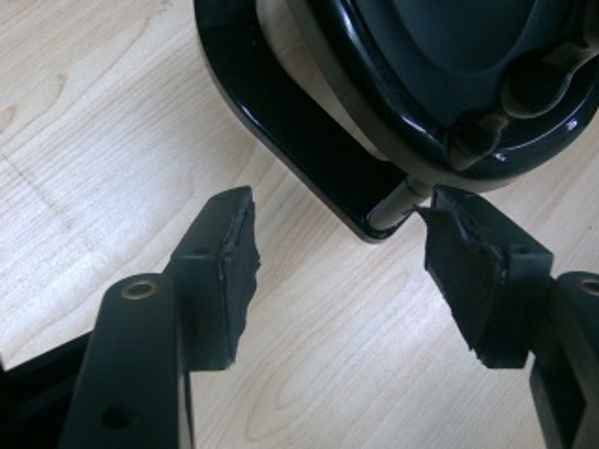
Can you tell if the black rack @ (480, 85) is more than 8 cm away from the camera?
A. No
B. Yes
B

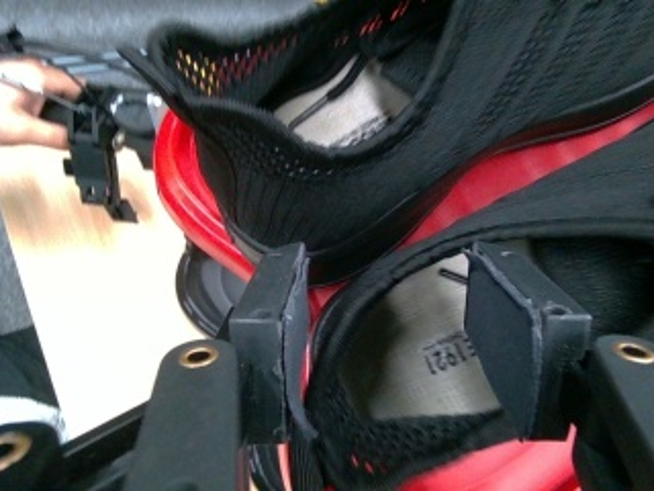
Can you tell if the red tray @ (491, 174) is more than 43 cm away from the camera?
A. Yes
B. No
B

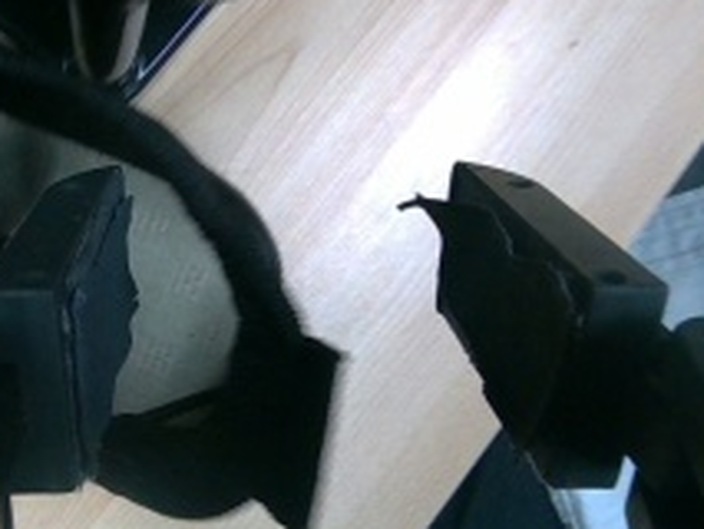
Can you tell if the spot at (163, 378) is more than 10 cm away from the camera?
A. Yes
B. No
A

